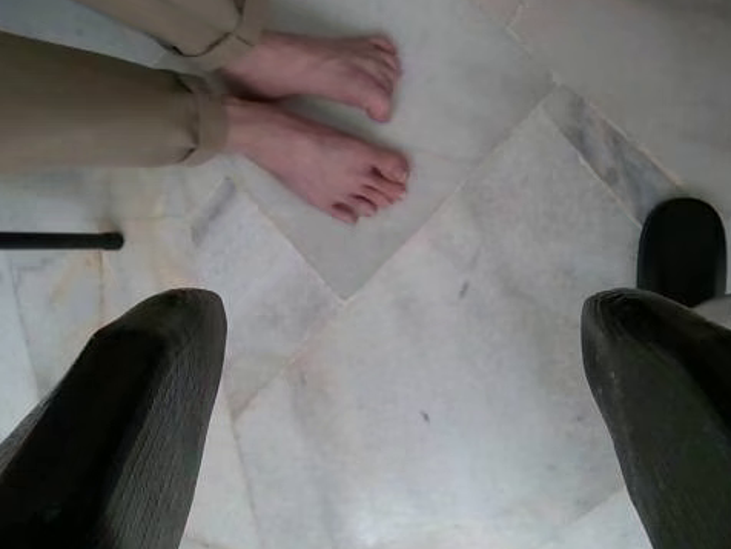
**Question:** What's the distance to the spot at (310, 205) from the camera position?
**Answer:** about 70.2 centimetres

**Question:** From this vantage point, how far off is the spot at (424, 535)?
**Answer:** about 70.4 centimetres

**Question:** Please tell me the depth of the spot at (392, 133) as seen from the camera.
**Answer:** about 66.0 centimetres

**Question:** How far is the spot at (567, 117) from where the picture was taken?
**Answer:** about 60.0 centimetres

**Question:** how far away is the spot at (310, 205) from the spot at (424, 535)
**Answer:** about 39.5 centimetres

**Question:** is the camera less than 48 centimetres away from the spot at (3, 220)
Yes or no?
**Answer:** no

